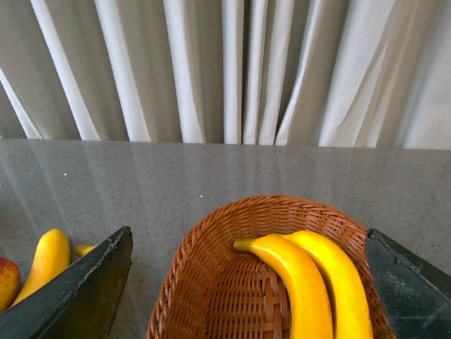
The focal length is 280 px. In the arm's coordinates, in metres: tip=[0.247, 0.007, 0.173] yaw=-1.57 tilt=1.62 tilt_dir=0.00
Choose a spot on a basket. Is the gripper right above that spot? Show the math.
Basket: at (220, 292)
Spot straight below the gripper: below the image
Gap right in the image ≈ -0.021 m
Gap up in the image ≈ 0.149 m
Image right, in the arm's axes = (cos(yaw), sin(yaw)) = (cos(-1.57), sin(-1.57)) = (0.001, -1.000)
Image up, in the arm's axes = (-sin(yaw), cos(yaw)) = (1.000, 0.001)
Move = gap right × image right + gap up × image up = -0.021 × (0.001, -1.000) + 0.149 × (1.000, 0.001) = (0.149, 0.021) m
New position = tip + move = (0.247, 0.007) + (0.149, 0.021) = (0.396, 0.028) m
Distance to move = √(0.149² + 0.021²) = 0.150 m
Lined up (within 0.02 m)? 0.150 ≥ 0.02, so no
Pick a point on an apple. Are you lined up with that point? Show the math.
Apple: at (11, 268)
Spot straight below the gripper: below the image
Gap right in the image ≈ -0.256 m
Gap up in the image ≈ 0.152 m
Image right, in the arm's axes = (cos(yaw), sin(yaw)) = (cos(-1.57), sin(-1.57)) = (0.001, -1.000)
Image up, in the arm's axes = (-sin(yaw), cos(yaw)) = (1.000, 0.001)
Move = gap right × image right + gap up × image up = -0.256 × (0.001, -1.000) + 0.152 × (1.000, 0.001) = (0.152, 0.256) m
New position = tip + move = (0.247, 0.007) + (0.152, 0.256) = (0.399, 0.263) m
Distance to move = √(0.152² + 0.256²) = 0.298 m
Lined up (within 0.02 m)? 0.298 ≥ 0.02, so no
